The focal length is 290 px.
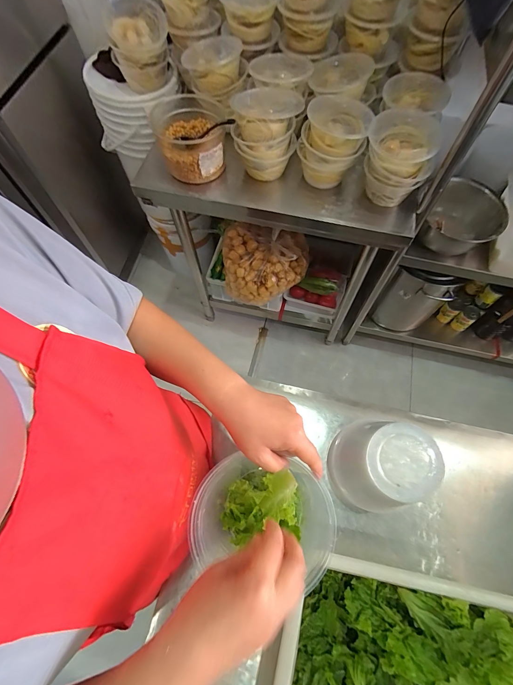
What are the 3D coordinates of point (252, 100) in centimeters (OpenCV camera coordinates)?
(-0.7, -64.4, 89.2)

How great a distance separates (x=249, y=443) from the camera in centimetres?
31.2

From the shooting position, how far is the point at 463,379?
4.979 feet

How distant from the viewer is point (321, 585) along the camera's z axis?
16.19 inches

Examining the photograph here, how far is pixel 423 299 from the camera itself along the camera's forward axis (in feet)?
3.822

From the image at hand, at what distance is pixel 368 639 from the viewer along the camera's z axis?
357 millimetres

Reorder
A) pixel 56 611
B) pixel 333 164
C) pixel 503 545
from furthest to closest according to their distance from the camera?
pixel 333 164 → pixel 503 545 → pixel 56 611

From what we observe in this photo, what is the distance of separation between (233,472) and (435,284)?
1.047 meters

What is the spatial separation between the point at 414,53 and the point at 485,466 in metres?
1.144

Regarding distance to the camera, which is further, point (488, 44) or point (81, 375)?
point (488, 44)

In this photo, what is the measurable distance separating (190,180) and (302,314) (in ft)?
2.492

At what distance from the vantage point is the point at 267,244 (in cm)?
121.8

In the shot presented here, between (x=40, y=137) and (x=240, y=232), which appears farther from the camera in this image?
(x=40, y=137)

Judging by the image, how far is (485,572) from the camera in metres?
0.472

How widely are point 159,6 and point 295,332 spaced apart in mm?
1233

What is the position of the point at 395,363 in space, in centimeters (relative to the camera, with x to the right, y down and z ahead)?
(73.5, 12.9, 150.2)

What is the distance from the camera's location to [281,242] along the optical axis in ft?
4.122

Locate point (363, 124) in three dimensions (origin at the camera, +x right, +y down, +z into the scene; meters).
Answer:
(0.288, -0.567, 0.849)

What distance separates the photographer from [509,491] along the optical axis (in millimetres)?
525

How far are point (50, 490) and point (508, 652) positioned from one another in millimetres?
549

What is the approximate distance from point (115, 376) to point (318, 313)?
4.089ft

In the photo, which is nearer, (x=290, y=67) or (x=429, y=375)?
(x=290, y=67)

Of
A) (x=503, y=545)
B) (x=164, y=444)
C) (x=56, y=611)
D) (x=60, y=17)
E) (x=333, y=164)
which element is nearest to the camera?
(x=56, y=611)
